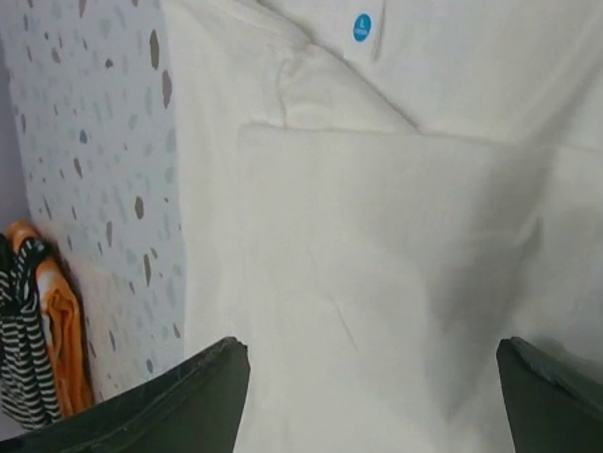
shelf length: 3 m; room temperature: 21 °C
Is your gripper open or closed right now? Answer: My gripper is open.
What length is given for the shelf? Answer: The shelf's length is given as 3 m.
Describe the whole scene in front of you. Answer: My two dark gripper fingers reach in from the bottom of the view over a piece of white fabric that looks like a garment. It lies on a pale surface patterned with small grey and brown marks, and there is a small round blue sticker near the top. At the left edge are some orange fabric and some black-and-white striped fabric.
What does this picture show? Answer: It shows white cloth spread over a pale, speckled surface, with two dark gripper fingers above it and some orange and striped fabric off to the left.
Distance between end-effector fingertips and the size label at column 362, row 26? (Unit: cm) Number only. Answer: 10.8
